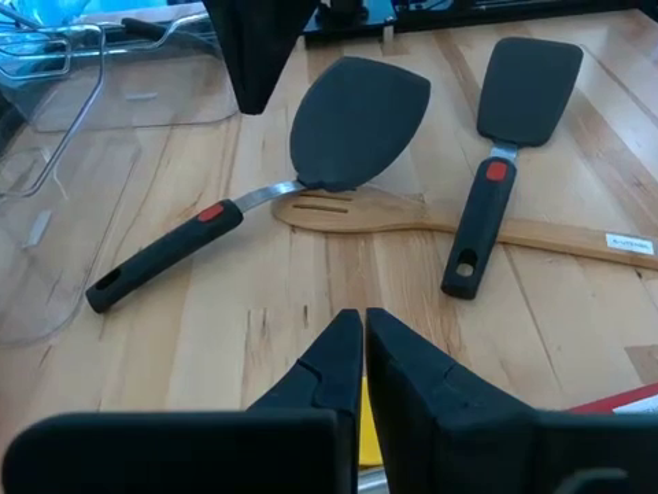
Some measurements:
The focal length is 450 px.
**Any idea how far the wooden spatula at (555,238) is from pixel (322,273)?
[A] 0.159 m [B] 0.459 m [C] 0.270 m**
[A]

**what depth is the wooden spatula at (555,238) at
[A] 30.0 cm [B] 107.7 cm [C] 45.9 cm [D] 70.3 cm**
[A]

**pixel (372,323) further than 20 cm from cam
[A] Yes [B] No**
[B]

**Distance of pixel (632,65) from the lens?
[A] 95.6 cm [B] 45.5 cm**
[B]

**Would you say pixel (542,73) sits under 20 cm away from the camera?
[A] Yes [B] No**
[B]

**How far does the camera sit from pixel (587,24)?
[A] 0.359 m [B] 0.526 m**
[B]

